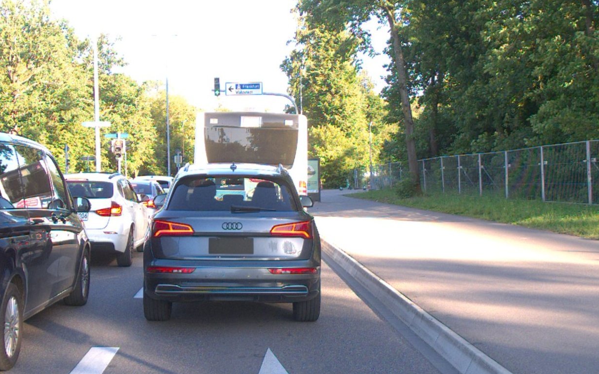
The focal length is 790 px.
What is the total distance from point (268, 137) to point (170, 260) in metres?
9.63

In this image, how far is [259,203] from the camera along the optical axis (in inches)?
306

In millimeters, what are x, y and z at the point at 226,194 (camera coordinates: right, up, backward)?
(-713, -67, -7719)

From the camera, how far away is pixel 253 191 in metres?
7.72

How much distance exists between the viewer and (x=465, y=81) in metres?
39.5

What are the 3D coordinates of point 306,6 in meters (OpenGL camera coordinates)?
(0.36, 9.29, -42.65)

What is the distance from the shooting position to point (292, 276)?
765cm

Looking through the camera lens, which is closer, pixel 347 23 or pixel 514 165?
pixel 514 165

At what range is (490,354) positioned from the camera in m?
6.30

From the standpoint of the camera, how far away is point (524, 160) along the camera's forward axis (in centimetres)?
3019

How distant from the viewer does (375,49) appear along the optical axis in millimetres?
44034

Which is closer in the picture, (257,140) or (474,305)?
(474,305)

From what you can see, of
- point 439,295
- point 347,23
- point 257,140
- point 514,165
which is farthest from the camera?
point 347,23

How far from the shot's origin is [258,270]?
7.62 meters

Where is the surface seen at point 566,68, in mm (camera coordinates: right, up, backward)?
(9467, 4030, -28614)

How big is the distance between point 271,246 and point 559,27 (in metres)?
24.8

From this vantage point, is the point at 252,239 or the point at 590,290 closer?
the point at 252,239

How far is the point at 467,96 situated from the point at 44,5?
40460 millimetres

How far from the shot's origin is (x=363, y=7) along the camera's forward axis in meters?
37.5

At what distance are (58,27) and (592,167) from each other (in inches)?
1929

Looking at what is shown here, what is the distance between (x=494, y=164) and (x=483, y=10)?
266 inches

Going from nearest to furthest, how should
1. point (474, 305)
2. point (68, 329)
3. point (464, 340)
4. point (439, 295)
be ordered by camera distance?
point (464, 340), point (68, 329), point (474, 305), point (439, 295)

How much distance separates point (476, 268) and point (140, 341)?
5663 mm
